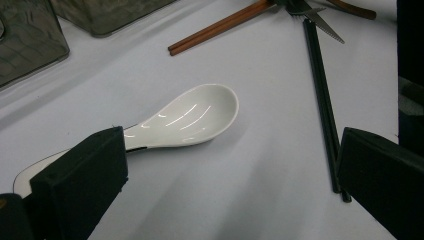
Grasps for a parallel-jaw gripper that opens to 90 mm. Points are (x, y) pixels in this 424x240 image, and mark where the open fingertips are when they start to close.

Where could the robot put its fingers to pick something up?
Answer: [[162, 98], [209, 166]]

